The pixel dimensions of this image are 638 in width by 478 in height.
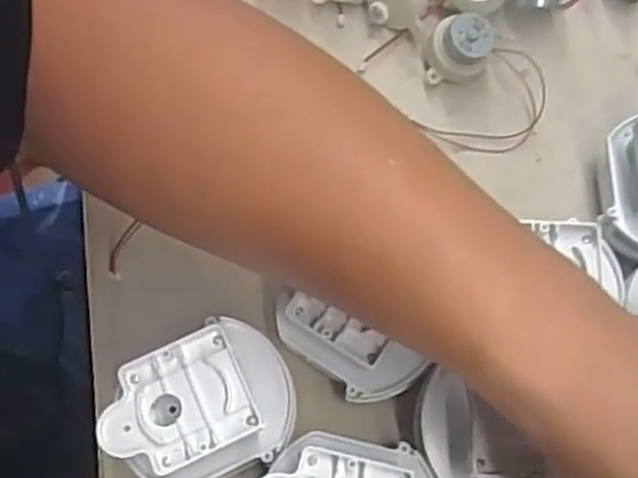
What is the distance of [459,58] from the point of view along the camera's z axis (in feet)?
1.197

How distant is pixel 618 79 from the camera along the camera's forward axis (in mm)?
384

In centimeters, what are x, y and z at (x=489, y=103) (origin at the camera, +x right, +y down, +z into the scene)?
(8.7, -6.9, 37.6)

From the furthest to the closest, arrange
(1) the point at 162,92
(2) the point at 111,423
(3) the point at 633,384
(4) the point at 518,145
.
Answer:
(4) the point at 518,145, (2) the point at 111,423, (1) the point at 162,92, (3) the point at 633,384

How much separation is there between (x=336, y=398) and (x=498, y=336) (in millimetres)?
145

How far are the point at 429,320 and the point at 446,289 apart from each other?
0.038 feet

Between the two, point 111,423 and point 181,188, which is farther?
point 111,423

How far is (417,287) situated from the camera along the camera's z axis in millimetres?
209

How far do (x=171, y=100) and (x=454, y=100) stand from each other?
183 mm

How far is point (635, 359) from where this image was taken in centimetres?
21.5

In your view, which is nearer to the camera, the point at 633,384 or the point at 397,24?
the point at 633,384

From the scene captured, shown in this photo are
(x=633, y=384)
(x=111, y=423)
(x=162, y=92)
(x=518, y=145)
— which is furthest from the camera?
(x=518, y=145)

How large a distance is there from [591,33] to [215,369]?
0.862 feet

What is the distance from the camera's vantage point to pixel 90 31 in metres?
0.243

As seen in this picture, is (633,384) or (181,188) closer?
(633,384)

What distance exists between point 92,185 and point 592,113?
9.78 inches

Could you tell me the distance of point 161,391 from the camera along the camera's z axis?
29.3 centimetres

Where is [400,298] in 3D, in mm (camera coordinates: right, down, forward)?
(24, 17, 215)

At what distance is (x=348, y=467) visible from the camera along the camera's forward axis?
10.99 inches

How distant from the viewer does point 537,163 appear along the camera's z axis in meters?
0.367

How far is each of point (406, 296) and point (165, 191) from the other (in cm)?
9.1

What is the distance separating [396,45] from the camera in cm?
39.1

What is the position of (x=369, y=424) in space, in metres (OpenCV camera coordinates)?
(0.023, 0.082, 0.334)
